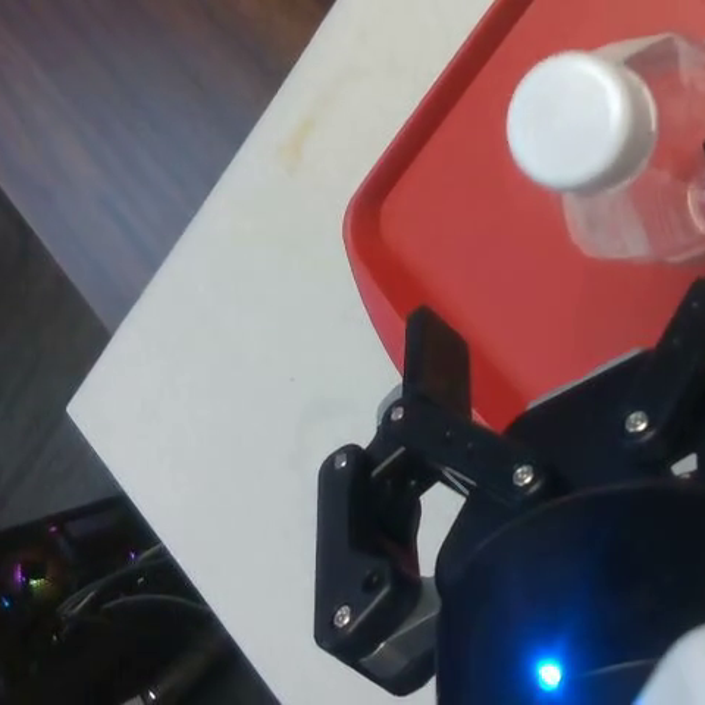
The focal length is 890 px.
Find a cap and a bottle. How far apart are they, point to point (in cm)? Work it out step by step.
Cap: at (580, 110), depth ≈ 20.3 cm
Bottle: at (610, 124), depth ≈ 20.1 cm
Offset across the image ≈ 0.7 cm
Depth offset = 20.3 − 20.1 = 0.2 cm
Total distance = √(offset across the image² + depth offset²) = √(0.7² + 0.2²) = 0.7 cm
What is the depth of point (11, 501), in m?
1.944
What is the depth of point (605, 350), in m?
0.450
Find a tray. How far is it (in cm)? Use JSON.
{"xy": [451, 231], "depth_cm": 48.1}
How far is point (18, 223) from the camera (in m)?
1.827
